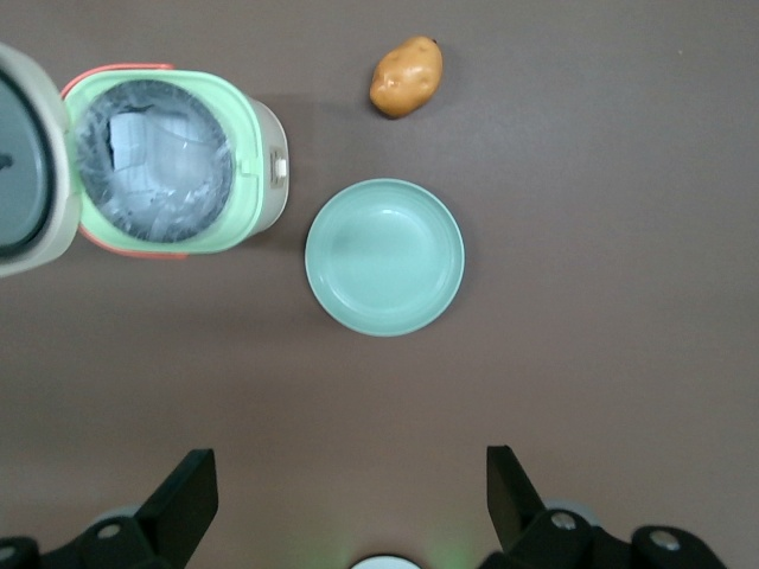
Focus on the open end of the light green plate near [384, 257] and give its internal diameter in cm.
18.6cm.
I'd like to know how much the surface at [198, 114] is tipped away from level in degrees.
1°.
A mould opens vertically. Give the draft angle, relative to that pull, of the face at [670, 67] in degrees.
90°.
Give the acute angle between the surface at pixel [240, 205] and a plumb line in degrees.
64°.
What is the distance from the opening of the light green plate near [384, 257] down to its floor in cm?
1.7cm.
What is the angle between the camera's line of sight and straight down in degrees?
13°.
